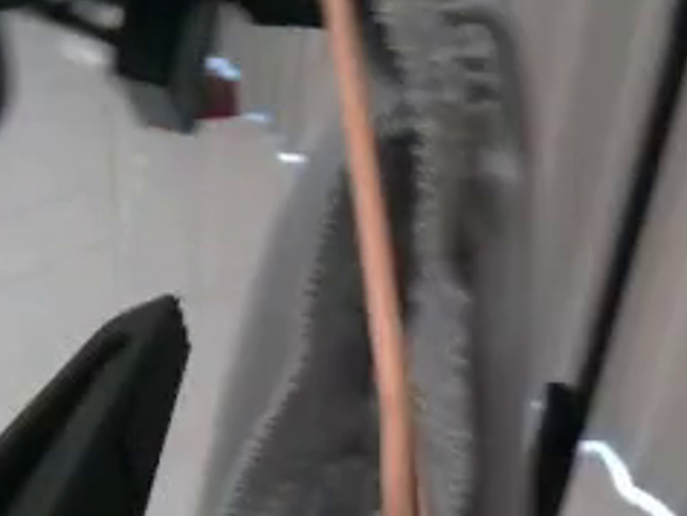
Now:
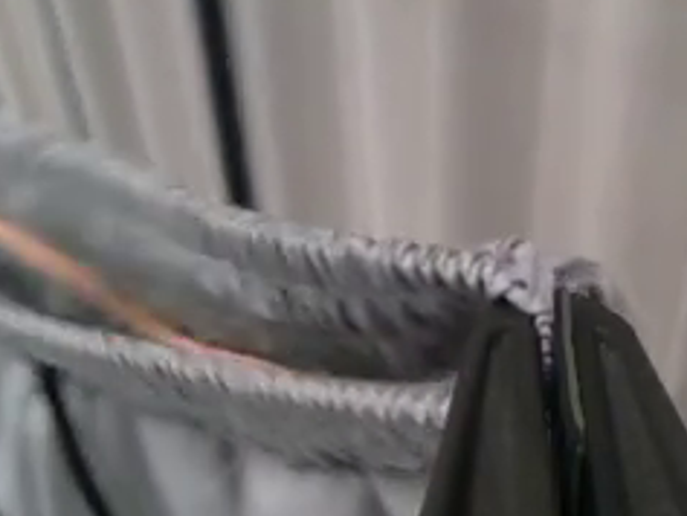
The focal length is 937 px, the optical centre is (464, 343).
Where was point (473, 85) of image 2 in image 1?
out of view
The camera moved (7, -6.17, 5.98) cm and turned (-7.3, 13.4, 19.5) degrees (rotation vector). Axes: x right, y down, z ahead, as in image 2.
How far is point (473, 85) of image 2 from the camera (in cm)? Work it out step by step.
Match in image 1: out of view, so can't triangulate
Estimated depth ~ 131.0 cm
